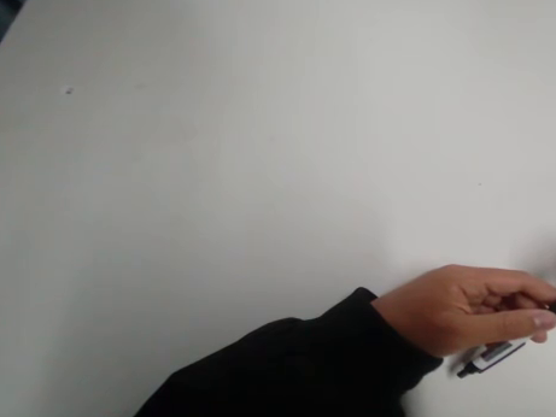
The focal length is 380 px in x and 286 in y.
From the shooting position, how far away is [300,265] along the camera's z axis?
1.133 ft

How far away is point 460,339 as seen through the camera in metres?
0.193

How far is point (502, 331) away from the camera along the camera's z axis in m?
0.185

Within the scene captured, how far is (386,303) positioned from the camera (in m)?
0.230

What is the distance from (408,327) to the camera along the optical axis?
0.209 metres

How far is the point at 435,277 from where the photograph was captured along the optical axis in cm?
22.4

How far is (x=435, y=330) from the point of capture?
0.199m
